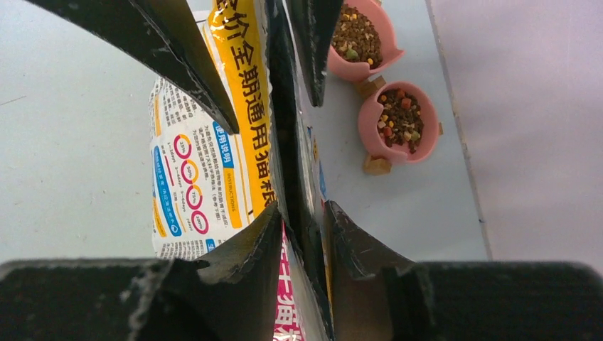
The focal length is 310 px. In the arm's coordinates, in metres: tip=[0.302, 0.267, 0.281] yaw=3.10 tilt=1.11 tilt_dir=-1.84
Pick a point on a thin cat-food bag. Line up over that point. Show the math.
Thin cat-food bag: pixel (212, 179)
Spot straight below the gripper: (302, 206)
Offset right in the picture ≈ -0.032 m
Offset up in the picture ≈ 0.023 m
Picture right, in the arm's axes = (cos(yaw), sin(yaw)) = (cos(3.10), sin(3.10)) = (-0.999, 0.042)
Picture up, in the arm's axes = (-sin(yaw), cos(yaw)) = (-0.042, -0.999)
Move = offset right × picture right + offset up × picture up = -0.032 × (-0.999, 0.042) + 0.023 × (-0.042, -0.999) = (0.031, -0.024) m
Target = tip + move = (0.302, 0.267) + (0.031, -0.024) = (0.333, 0.243) m
Distance to move = √(0.031² + (-0.024)²) = 0.039 m
Lined up before moving (within 0.02 m)? 0.039 ≥ 0.02, so no
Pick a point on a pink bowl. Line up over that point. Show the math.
Pink bowl: pixel (396, 154)
Spot straight below the gripper: (302, 206)
Offset right in the picture ≈ 0.230 m
Offset up in the picture ≈ 0.092 m
Picture right, in the arm's axes = (cos(yaw), sin(yaw)) = (cos(3.10), sin(3.10)) = (-0.999, 0.042)
Picture up, in the arm's axes = (-sin(yaw), cos(yaw)) = (-0.042, -0.999)
Move = offset right × picture right + offset up × picture up = 0.230 × (-0.999, 0.042) + 0.092 × (-0.042, -0.999) = (-0.234, -0.082) m
Target = tip + move = (0.302, 0.267) + (-0.234, -0.082) = (0.068, 0.185) m
Distance to move = √((-0.234)² + (-0.082)²) = 0.248 m
Lined up before moving (within 0.02 m)? 0.248 ≥ 0.02, so no
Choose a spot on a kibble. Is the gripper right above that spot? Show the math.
Kibble: pixel (357, 42)
Spot straight below the gripper: (302, 206)
Offset right in the picture ≈ 0.183 m
Offset up in the picture ≈ 0.265 m
Picture right, in the arm's axes = (cos(yaw), sin(yaw)) = (cos(3.10), sin(3.10)) = (-0.999, 0.042)
Picture up, in the arm's axes = (-sin(yaw), cos(yaw)) = (-0.042, -0.999)
Move = offset right × picture right + offset up × picture up = 0.183 × (-0.999, 0.042) + 0.265 × (-0.042, -0.999) = (-0.194, -0.257) m
Target = tip + move = (0.302, 0.267) + (-0.194, -0.257) = (0.108, 0.010) m
Distance to move = √((-0.194)² + (-0.257)²) = 0.322 m
Lined up (within 0.02 m)? 0.322 ≥ 0.02, so no
